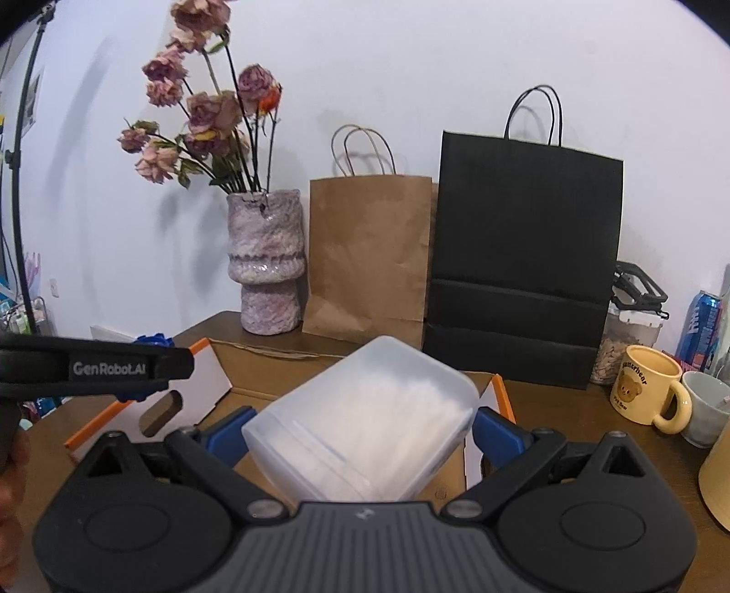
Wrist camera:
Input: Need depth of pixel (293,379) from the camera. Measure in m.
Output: about 0.378 m
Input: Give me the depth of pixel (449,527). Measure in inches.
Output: about 2.0 in
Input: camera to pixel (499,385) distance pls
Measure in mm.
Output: about 299 mm
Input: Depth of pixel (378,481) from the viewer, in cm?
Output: about 9.6 cm
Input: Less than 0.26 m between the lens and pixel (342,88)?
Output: no
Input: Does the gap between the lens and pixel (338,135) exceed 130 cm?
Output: no
